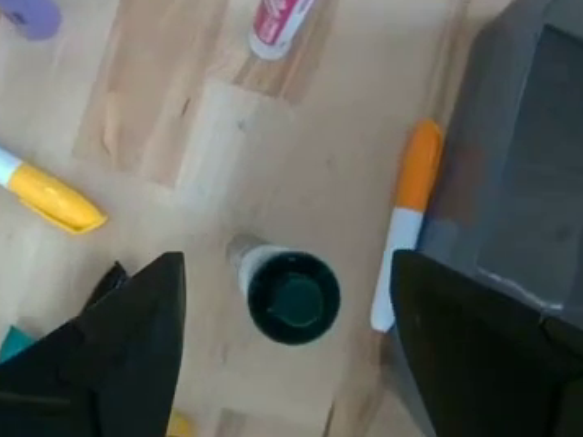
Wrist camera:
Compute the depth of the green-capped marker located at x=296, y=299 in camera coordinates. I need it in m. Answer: 0.103 meters.
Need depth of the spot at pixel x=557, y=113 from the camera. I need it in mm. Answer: 242 millimeters.
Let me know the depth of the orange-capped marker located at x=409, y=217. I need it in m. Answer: 0.222 meters.
